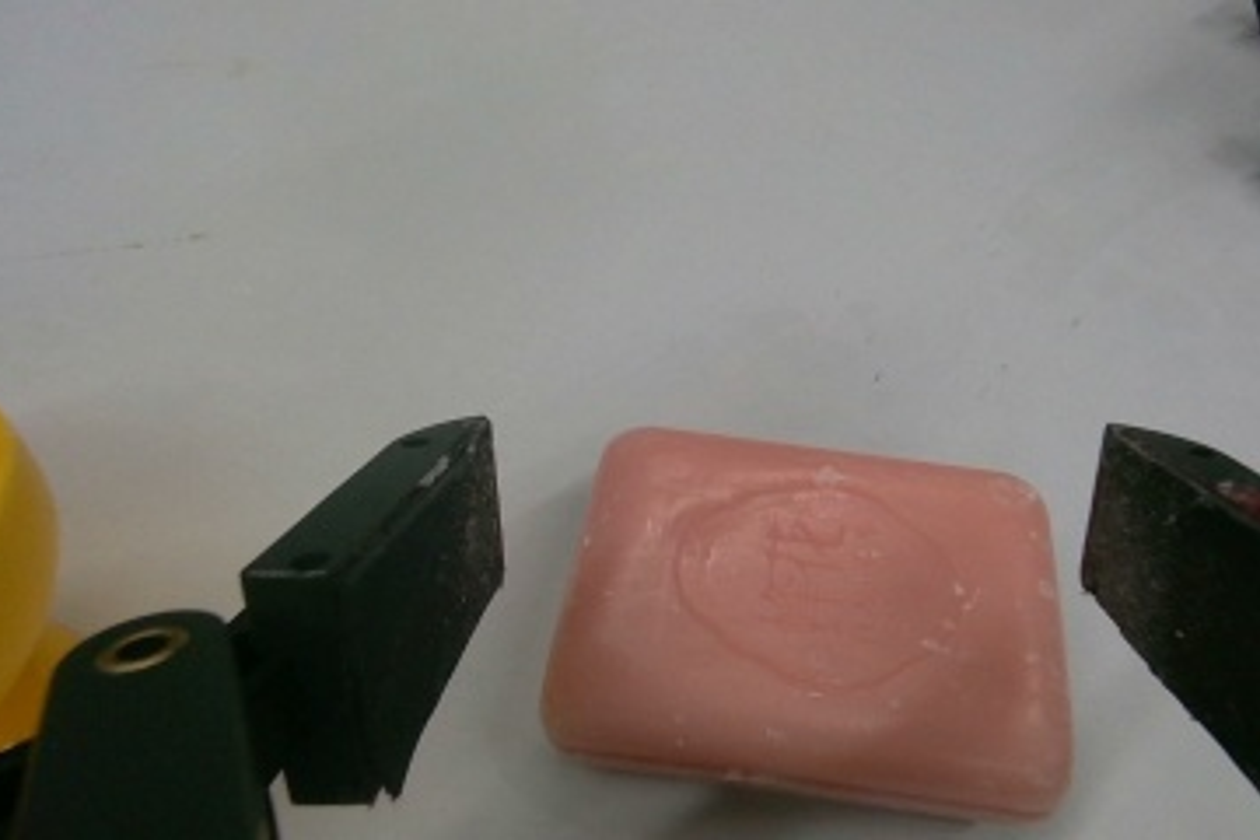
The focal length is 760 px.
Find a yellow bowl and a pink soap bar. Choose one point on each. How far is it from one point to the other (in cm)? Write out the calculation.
Yellow bowl: pixel (22, 645), depth ≈ 9.2 cm
Pink soap bar: pixel (806, 645), depth ≈ 11.0 cm
Gap in the image plane ≈ 9.8 cm
Depth gap = 11.0 − 9.2 = 1.8 cm
Distance = √(gap in the image plane² + depth gap²) = √(9.8² + 1.8²) = 10.0 cm
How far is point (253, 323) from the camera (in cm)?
17.0
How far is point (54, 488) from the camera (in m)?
0.146
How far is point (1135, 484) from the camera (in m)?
0.084
